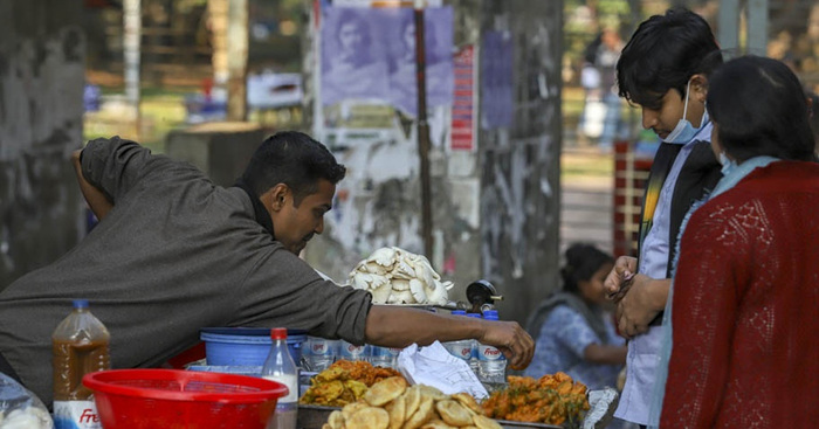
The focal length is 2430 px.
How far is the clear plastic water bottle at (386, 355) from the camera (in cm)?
857.5
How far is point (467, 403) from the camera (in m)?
6.845
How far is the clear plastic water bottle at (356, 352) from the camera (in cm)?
855.4
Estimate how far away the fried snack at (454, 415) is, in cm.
662.1
